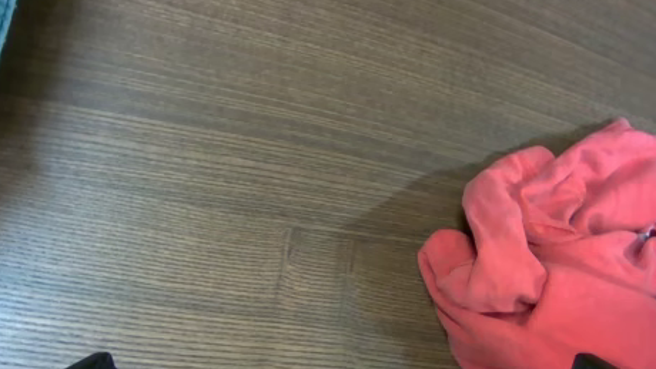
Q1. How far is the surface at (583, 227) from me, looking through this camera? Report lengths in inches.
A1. About 10.3 inches

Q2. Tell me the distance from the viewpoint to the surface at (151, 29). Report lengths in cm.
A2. About 25.6 centimetres

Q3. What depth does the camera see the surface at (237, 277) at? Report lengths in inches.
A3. About 9.2 inches

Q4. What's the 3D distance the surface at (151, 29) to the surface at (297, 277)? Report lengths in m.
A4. About 0.154 metres

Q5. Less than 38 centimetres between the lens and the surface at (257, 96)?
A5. Yes

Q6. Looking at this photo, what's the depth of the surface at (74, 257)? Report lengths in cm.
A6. About 21.6 centimetres

